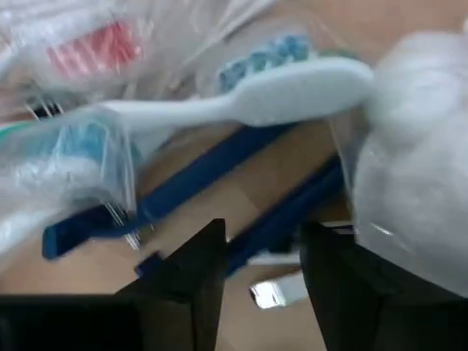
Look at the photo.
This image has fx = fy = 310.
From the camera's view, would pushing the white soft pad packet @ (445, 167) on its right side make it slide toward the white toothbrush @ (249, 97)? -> Yes.
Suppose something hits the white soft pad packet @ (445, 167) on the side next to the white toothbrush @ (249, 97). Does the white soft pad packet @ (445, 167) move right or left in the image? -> Right.
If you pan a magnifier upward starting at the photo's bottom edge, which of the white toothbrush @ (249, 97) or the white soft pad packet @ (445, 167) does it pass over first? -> The white soft pad packet.
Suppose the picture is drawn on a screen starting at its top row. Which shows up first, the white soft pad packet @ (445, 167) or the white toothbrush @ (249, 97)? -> The white toothbrush.
